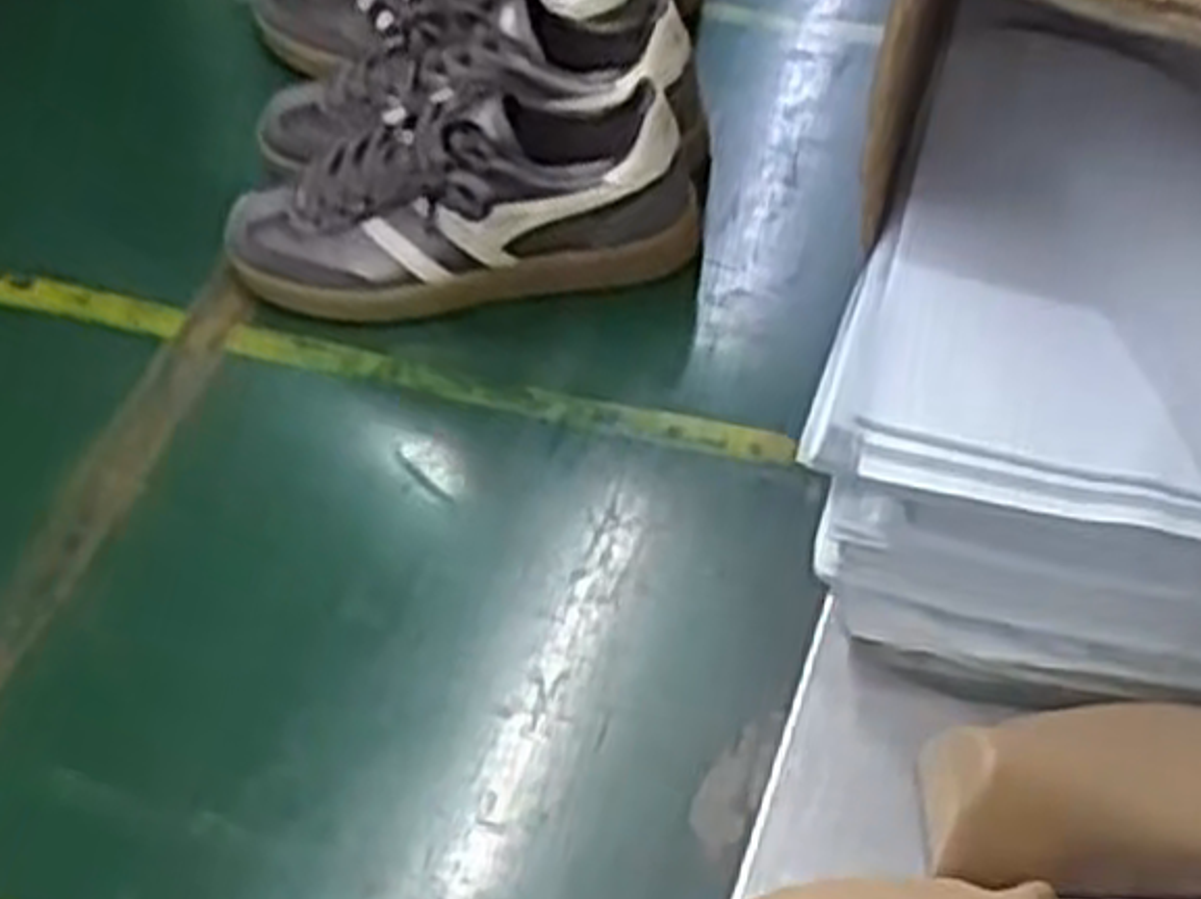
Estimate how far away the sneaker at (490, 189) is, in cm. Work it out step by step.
Edges: (223, 239), (695, 165)
True size parallel to the image plane ≈ 26.0 cm
Size in the image = √((695 − 223)² + (239 − 165)²) = 478 px
Focal length ≈ 1620 px
Depth = focal length × true size ÷ size in the image = 1620 × 26.0 ÷ 478 = 88.1 cm
